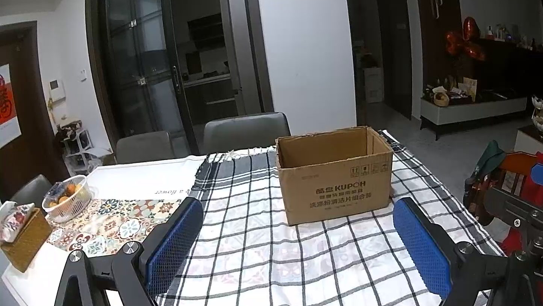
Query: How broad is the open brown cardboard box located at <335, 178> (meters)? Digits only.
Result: 0.228
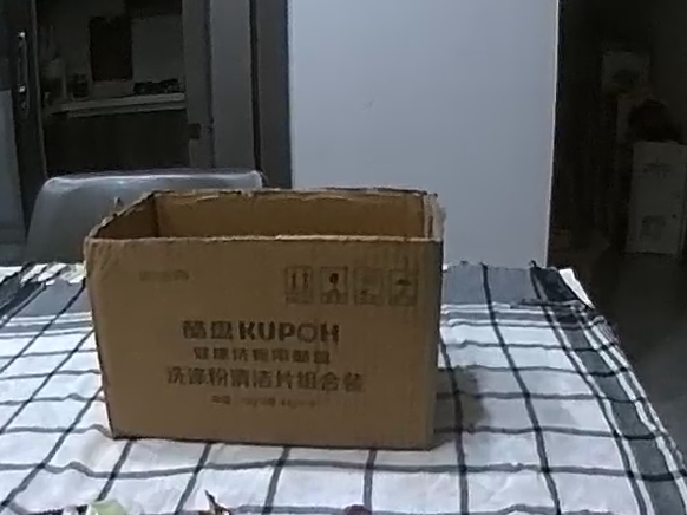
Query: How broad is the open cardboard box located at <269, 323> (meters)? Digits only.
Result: 0.231
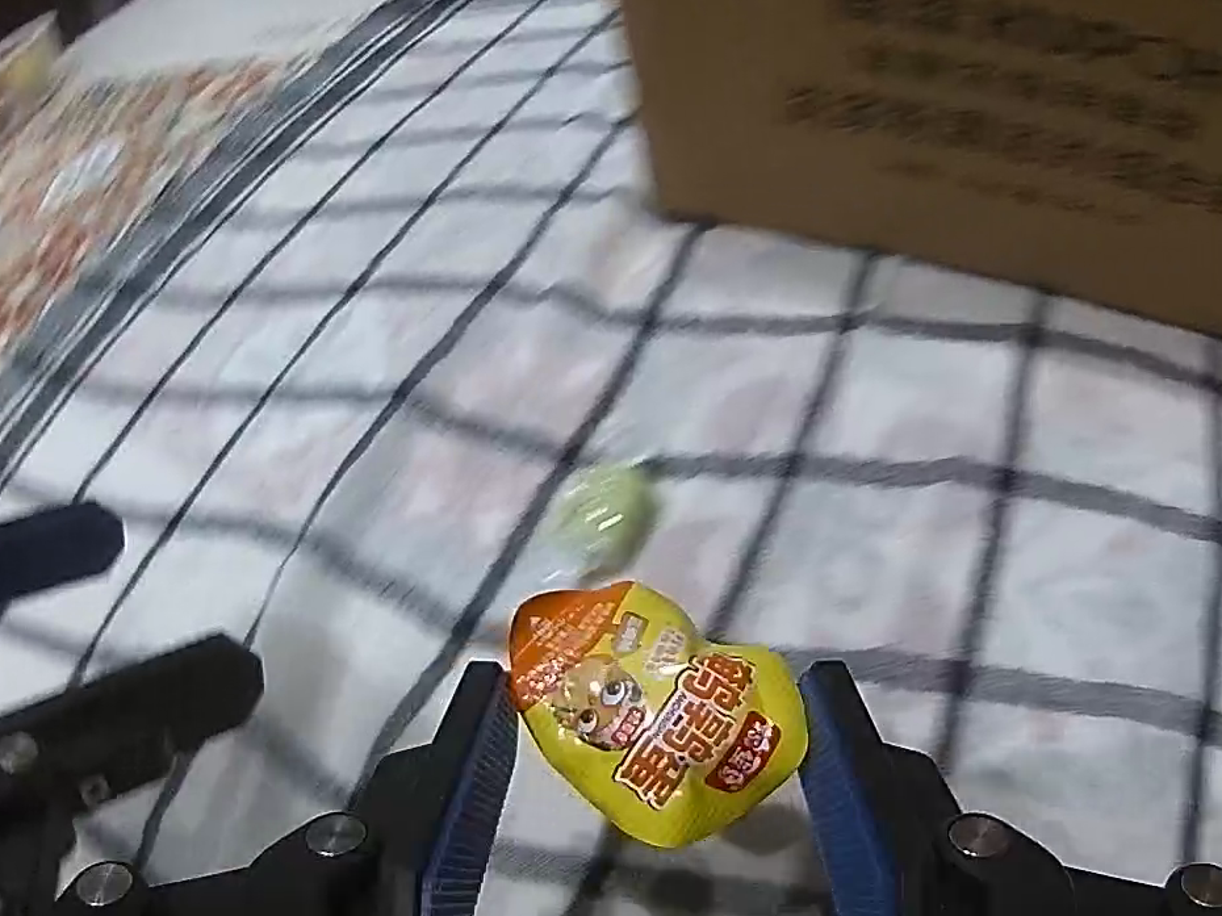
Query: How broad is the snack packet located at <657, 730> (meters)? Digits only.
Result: 0.031
